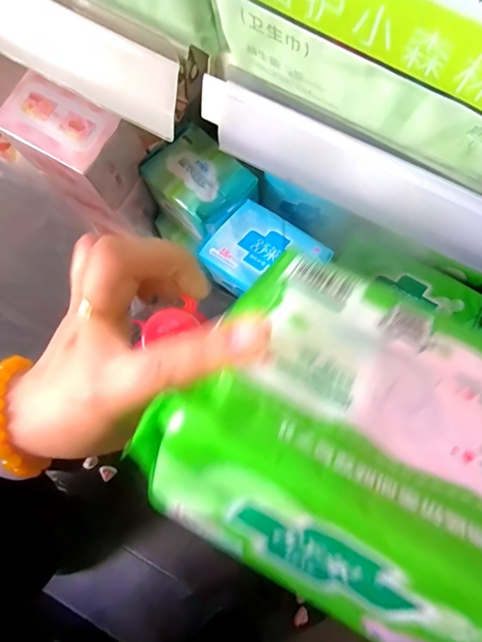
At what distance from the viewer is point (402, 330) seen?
15.6 cm

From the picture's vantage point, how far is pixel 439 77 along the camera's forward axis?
13.6 centimetres

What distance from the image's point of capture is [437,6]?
11.9cm

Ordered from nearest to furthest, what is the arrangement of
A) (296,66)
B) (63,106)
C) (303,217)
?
(296,66) < (63,106) < (303,217)

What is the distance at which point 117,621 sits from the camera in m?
0.545

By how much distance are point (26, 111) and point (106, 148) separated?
7.0 cm

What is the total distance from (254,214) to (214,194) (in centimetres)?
4.0

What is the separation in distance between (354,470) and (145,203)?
34.6 centimetres

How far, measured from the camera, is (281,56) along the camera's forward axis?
0.172 m

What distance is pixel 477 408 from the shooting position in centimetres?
13.2

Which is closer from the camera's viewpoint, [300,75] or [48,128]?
[300,75]

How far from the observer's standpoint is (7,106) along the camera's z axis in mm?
301

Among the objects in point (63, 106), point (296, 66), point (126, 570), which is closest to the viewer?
point (296, 66)

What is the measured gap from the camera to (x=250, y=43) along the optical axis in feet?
0.586

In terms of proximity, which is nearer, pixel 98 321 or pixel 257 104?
pixel 98 321

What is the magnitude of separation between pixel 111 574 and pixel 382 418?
1.969ft

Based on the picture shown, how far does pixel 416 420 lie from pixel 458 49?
0.397 ft

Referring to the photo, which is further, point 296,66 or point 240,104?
point 240,104

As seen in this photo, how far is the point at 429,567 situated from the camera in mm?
101

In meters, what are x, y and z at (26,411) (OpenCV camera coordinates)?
(-0.108, 0.046, 0.193)

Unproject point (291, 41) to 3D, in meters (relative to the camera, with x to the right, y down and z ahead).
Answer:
(0.021, -0.117, 0.161)

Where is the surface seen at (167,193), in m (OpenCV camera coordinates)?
(-0.065, -0.113, 0.341)

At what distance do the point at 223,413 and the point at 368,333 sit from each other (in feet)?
0.230
